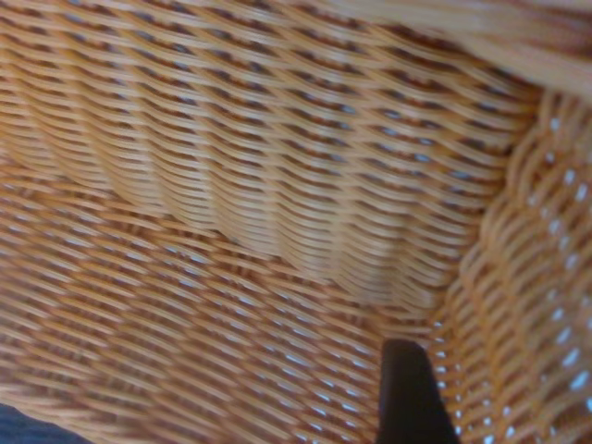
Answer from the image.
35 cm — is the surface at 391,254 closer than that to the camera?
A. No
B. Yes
B
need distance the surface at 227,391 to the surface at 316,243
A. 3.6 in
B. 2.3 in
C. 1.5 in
B
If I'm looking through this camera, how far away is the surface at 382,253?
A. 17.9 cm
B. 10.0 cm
A
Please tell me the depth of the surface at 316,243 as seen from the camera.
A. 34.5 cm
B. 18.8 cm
B
